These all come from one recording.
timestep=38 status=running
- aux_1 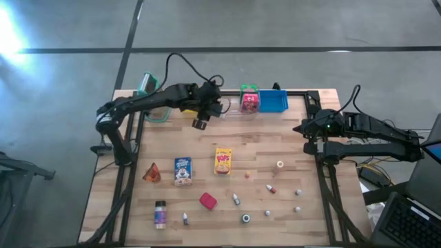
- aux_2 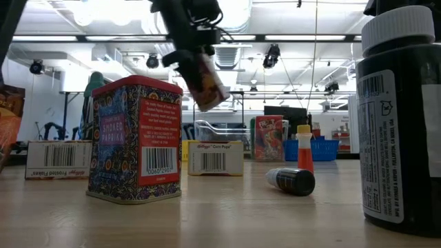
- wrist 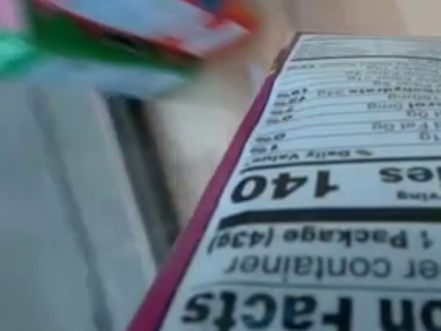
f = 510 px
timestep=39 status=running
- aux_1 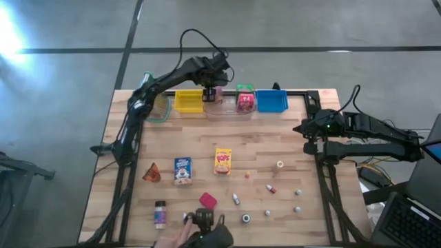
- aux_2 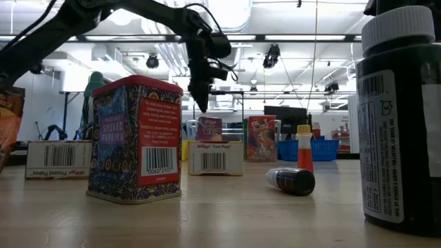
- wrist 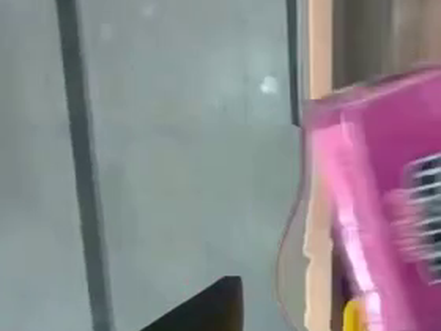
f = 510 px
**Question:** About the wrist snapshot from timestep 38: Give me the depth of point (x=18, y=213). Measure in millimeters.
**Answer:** Around 1861 mm

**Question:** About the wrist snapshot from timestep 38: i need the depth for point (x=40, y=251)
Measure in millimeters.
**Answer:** Around 1808 mm

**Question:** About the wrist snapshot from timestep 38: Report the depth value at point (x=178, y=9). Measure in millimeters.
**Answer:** Around 254 mm

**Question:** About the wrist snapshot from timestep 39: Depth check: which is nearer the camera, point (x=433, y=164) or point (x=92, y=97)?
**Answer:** Point (x=433, y=164)

